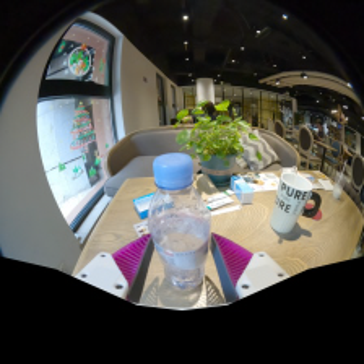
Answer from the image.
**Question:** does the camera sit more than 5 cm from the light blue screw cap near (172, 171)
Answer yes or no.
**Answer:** Yes.

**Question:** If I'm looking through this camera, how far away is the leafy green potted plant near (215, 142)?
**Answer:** Approx. 41.8 cm.

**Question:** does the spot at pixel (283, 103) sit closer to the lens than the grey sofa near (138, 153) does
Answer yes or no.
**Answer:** No.

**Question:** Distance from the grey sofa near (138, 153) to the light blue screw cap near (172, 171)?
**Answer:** Approx. 151.2 cm.

